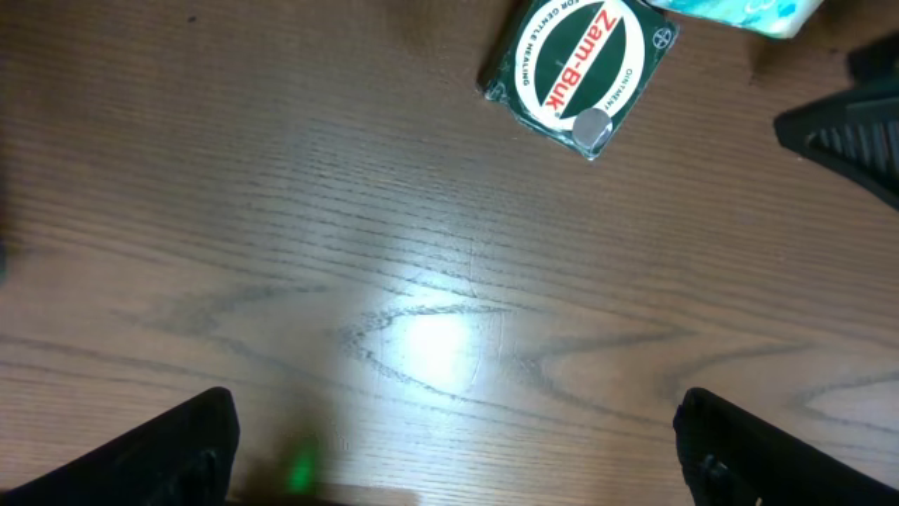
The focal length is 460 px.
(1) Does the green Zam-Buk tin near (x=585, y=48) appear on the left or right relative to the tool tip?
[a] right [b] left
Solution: a
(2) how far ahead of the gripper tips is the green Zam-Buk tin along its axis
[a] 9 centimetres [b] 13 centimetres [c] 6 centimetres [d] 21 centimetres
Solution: b
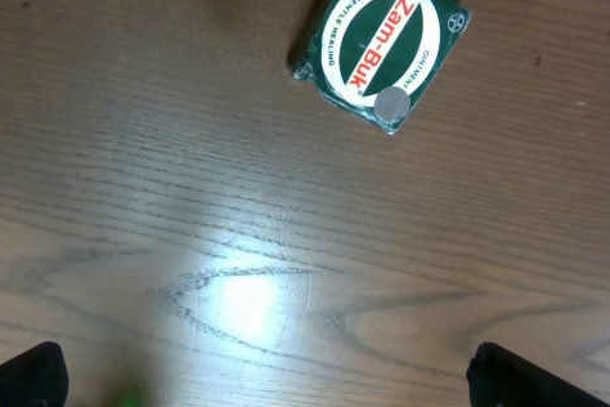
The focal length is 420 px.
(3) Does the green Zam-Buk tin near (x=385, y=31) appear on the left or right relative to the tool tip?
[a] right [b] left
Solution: a
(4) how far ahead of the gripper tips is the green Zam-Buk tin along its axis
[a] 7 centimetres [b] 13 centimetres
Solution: b
